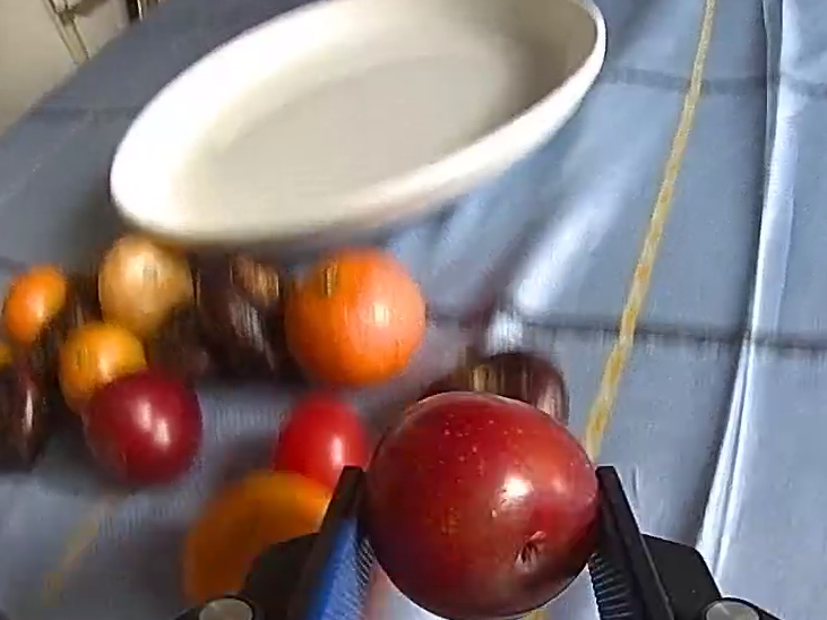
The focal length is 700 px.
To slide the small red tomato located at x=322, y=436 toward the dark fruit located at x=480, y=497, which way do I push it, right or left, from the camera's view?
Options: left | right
right
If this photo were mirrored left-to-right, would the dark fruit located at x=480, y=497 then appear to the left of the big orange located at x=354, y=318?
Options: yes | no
yes
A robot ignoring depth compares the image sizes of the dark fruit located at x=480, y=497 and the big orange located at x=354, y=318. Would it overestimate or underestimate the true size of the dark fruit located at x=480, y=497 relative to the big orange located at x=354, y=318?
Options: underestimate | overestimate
overestimate
